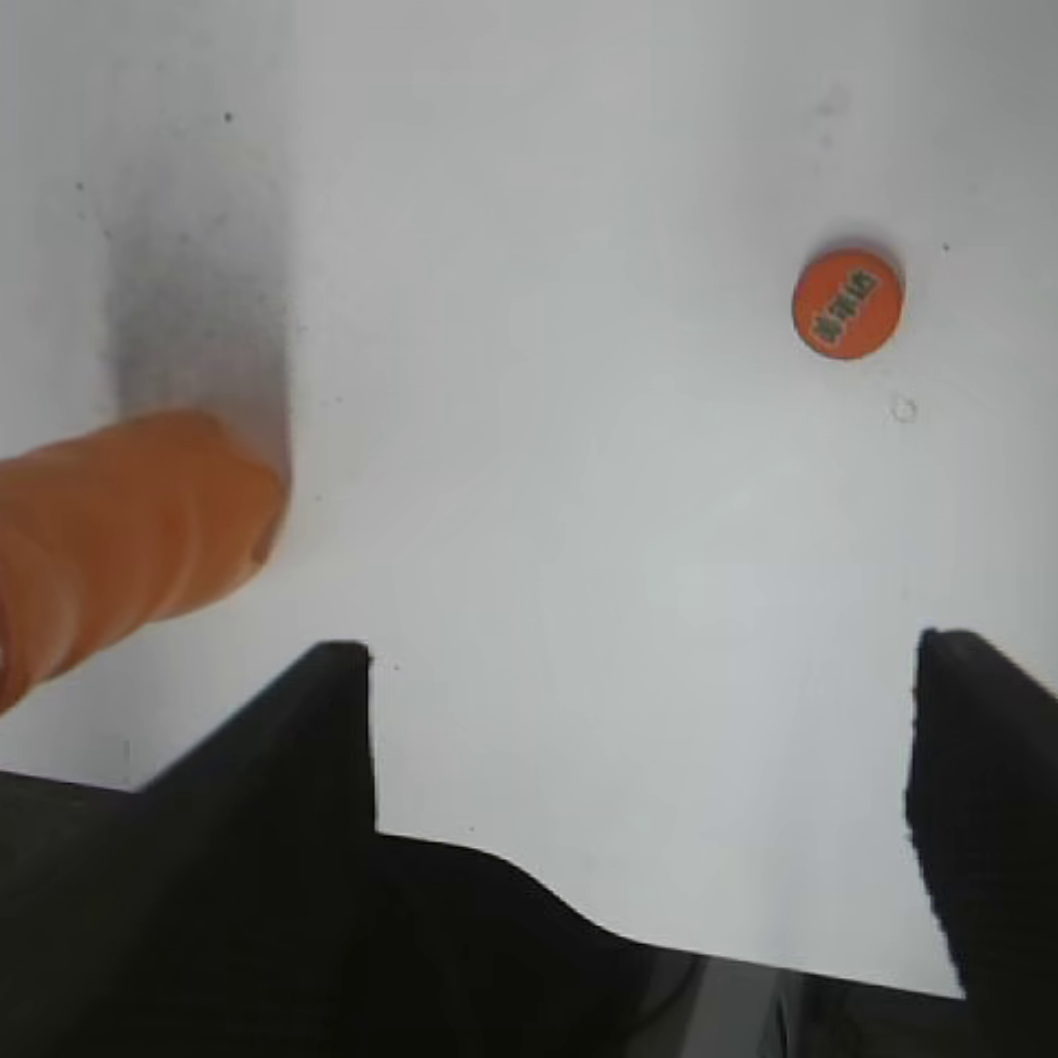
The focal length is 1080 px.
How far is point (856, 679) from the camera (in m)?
0.304
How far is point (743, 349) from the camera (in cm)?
28.8
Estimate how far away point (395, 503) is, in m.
0.324
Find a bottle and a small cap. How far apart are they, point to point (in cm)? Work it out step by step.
Bottle: pixel (133, 523), depth ~ 27.3 cm
Small cap: pixel (849, 298), depth ~ 27.0 cm
Gap across the image ~ 18.8 cm
Depth gap = 27.3 - 27.0 = 0.3 cm
Straight-line distance = sqrt(gap across the image**2 + depth gap**2) = sqrt(18.8**2 + 0.3**2) = 18.8 cm
